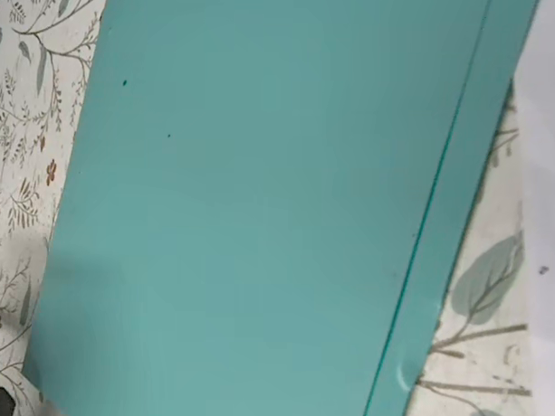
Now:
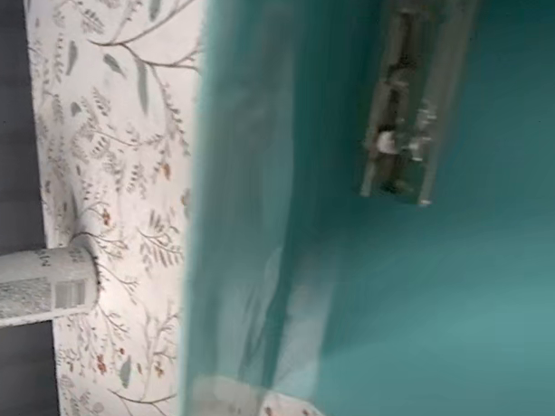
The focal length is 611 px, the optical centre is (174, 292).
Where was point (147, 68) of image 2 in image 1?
[47, 55]
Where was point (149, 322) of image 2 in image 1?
[1, 279]
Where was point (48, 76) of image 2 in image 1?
out of view
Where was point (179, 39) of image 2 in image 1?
[74, 33]
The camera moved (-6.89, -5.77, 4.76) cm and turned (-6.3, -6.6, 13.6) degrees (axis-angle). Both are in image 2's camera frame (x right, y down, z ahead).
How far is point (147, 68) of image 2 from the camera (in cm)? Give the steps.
Same point in image 1: (47, 55)
Lens distortion: small, but non-square pixels can throw off triangulation
Depth by eye ≈ 40.9 cm
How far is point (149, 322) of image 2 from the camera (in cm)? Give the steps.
Same point in image 1: (1, 279)
Lens distortion: small
With the camera's turn undone = (1, 279) rotated by (6.3, 6.6, -13.6) degrees = (68, 245)
Parallax in x = 68 − 149 = -81 px
Pixels from centre = 68 − 174 = -106 px
Depth = (focal length × move right − pixels from centre × move ahead) / parallax = (611 × (-6.89) − (-106) × 4.76) / (-81) = (-4209.79 − (-504.56)) / (-81) = -3705.23 / (-81) = 45.7 cm
